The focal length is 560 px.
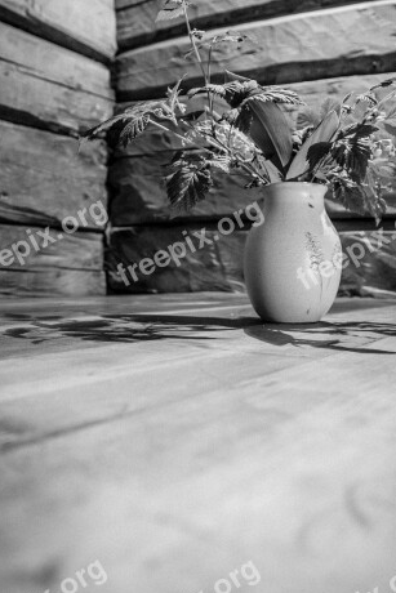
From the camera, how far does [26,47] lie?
6.66 ft

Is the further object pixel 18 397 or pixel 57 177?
pixel 57 177

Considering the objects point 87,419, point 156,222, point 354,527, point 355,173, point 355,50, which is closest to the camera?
point 354,527

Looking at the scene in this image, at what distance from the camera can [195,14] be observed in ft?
7.37

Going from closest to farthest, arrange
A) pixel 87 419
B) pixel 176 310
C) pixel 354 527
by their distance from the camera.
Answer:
pixel 354 527 < pixel 87 419 < pixel 176 310

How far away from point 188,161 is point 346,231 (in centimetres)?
123

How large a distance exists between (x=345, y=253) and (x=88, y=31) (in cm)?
138

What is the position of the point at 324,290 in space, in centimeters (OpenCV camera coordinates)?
(21, -1, 92)

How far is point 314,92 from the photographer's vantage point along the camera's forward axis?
2.03 m

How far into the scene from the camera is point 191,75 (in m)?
2.26

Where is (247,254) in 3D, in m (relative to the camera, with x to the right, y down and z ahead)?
(0.08, -0.07, 0.96)

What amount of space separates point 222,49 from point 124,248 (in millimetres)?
891

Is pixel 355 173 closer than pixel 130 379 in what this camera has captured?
No

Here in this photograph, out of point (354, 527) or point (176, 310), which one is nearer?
point (354, 527)

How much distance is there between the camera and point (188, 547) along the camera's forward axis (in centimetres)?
21

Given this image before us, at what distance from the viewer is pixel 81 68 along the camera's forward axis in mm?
2264

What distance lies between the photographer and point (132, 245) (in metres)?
2.35

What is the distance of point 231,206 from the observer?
2.14 meters

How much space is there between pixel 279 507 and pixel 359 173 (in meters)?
0.59

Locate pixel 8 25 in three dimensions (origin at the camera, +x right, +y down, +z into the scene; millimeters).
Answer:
(-672, -964, 1980)

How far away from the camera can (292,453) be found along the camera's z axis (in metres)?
0.30

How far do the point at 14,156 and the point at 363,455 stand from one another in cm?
194

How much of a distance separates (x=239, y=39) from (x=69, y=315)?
595 millimetres
